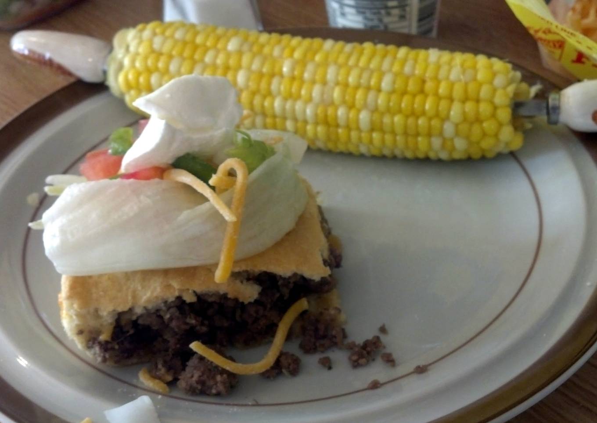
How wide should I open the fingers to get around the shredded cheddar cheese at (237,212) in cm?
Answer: 0.5
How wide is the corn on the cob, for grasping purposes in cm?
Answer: 4.6
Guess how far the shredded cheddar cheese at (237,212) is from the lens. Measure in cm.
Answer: 34.3
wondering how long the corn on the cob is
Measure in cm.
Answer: 17.8
